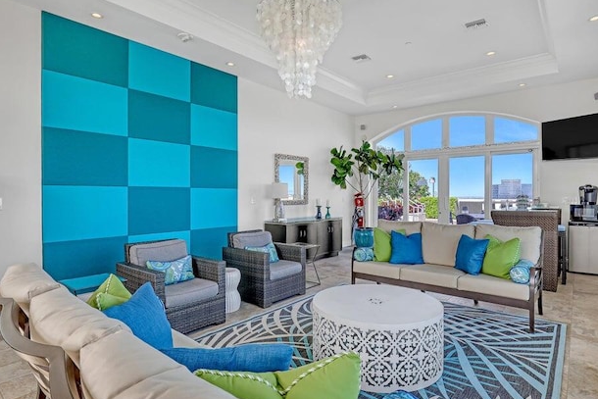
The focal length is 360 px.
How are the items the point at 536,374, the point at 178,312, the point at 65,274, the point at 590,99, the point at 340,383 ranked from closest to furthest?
the point at 340,383 < the point at 536,374 < the point at 178,312 < the point at 65,274 < the point at 590,99

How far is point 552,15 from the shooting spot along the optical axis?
12.3 feet

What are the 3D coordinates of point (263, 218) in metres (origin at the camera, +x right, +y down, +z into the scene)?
(-0.63, 0.32, 6.24)

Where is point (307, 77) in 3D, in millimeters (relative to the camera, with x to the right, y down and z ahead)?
(83, -1222, 3583)

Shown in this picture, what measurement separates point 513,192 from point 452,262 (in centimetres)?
369

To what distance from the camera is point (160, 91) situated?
4718 mm

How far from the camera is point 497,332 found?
3294mm

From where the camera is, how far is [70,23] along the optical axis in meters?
3.86

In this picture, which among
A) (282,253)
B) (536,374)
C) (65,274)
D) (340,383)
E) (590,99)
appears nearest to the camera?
(340,383)

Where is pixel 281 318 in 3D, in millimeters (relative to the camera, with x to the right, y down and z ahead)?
(-176, 1209, 3642)

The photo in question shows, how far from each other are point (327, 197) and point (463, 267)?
13.7 feet

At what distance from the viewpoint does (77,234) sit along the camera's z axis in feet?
12.9

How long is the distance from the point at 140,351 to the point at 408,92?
7213 millimetres

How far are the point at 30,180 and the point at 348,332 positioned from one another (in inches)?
136

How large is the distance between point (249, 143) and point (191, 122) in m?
1.15

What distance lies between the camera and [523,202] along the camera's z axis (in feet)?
20.2

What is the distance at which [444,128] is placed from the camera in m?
7.57

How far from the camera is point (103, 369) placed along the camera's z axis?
2.69 feet

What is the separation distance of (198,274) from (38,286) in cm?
234

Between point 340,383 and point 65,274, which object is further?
point 65,274

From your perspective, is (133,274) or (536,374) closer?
(536,374)

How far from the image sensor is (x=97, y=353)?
2.89 ft
